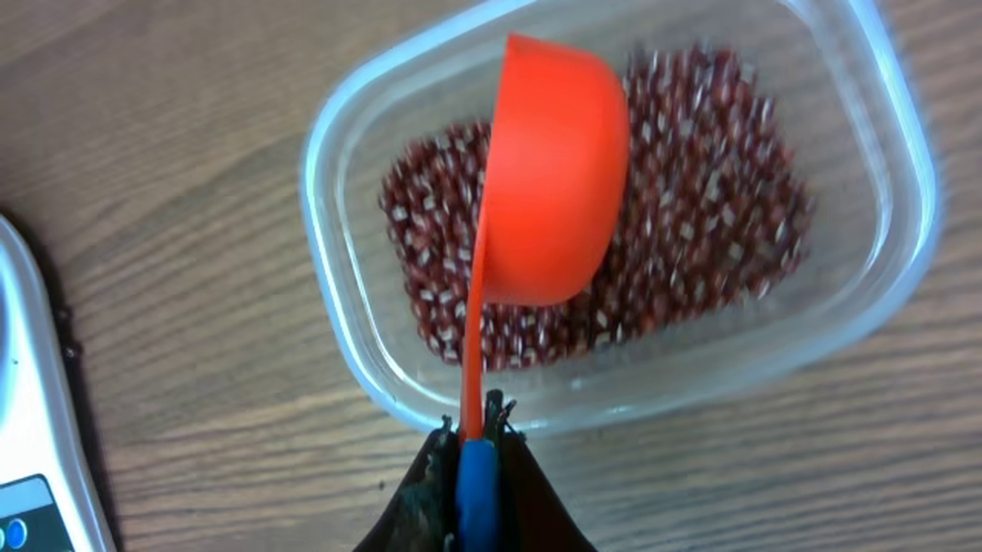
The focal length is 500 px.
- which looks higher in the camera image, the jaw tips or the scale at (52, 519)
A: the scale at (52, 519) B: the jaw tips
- B
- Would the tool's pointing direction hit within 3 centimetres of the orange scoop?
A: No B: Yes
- A
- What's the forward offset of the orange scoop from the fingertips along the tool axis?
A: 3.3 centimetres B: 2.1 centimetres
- A
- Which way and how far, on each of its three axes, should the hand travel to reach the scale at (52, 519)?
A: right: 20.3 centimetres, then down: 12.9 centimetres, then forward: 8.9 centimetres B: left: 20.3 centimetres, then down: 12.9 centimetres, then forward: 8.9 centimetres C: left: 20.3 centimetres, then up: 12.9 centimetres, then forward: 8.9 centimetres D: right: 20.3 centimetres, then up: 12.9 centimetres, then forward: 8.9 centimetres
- B
